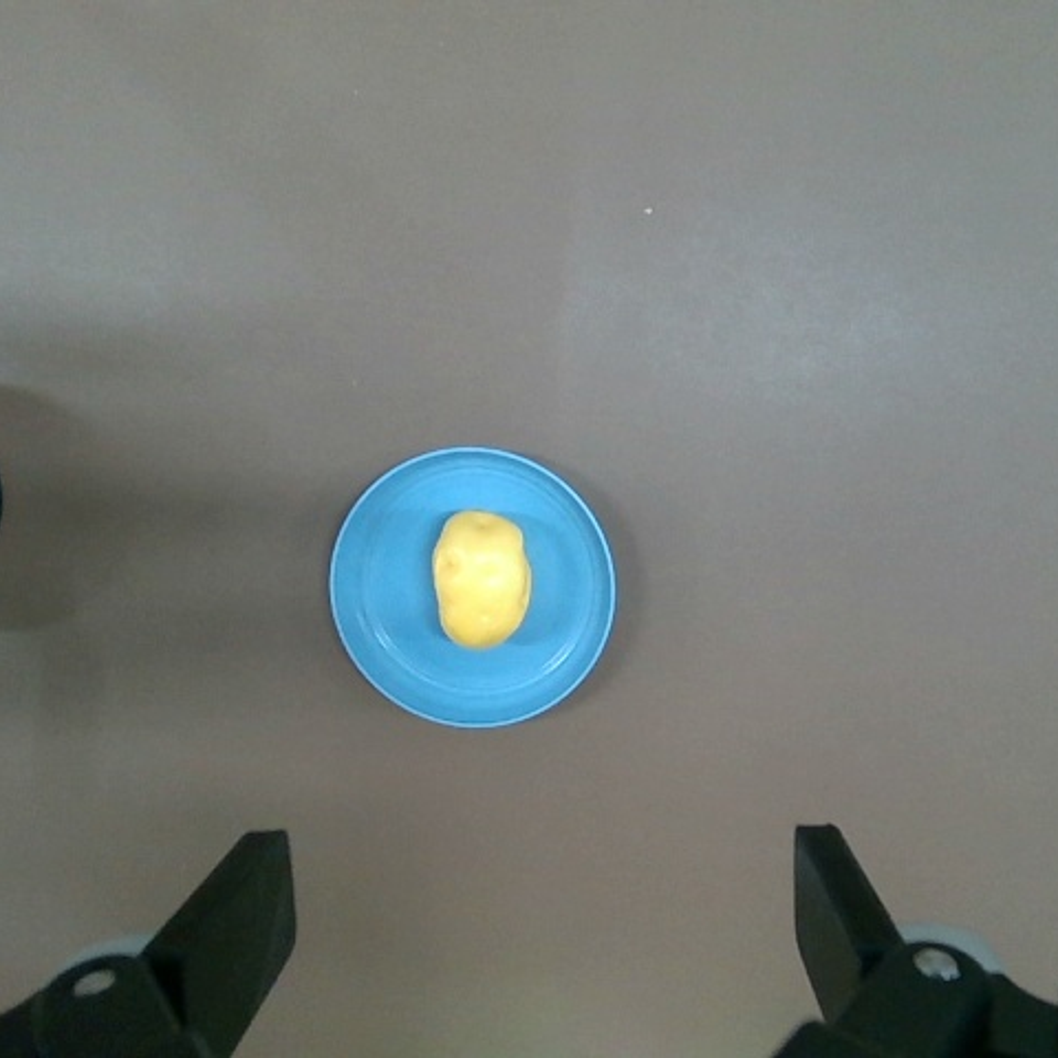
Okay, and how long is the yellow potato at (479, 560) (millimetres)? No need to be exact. 88 mm end to end.
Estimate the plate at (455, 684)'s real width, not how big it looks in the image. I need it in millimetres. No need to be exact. I'd say 198 mm.
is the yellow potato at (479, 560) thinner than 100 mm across Yes
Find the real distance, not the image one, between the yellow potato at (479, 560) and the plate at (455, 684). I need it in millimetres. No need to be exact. approx 113 mm
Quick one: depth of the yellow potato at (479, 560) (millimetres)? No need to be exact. Its depth is about 552 mm.
